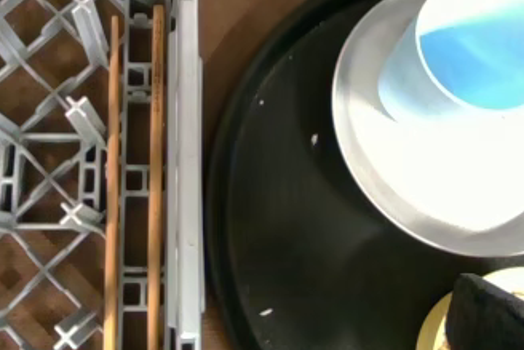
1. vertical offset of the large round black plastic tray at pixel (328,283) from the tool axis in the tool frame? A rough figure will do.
It's 16 centimetres down in the gripper's frame.
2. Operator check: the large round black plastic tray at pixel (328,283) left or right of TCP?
Confirmed: right.
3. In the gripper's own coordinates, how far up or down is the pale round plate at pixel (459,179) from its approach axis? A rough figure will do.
Move the gripper 11 centimetres down.
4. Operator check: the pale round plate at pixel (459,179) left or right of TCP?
Confirmed: right.
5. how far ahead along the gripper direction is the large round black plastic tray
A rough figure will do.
Around 18 centimetres to go.
